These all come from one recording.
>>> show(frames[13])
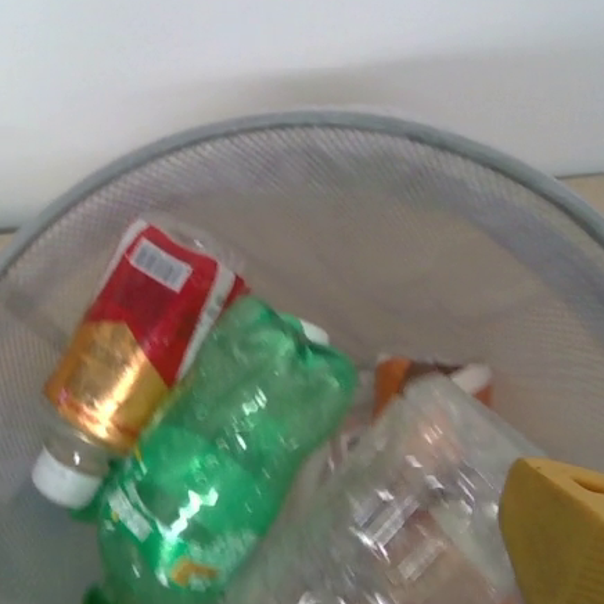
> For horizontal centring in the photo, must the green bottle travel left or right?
right
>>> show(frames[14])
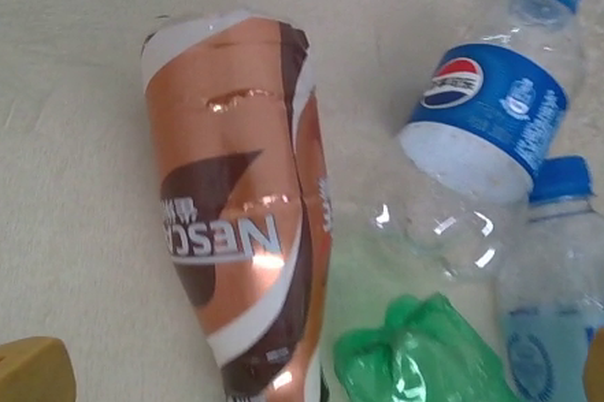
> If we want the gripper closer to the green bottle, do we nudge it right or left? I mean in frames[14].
right
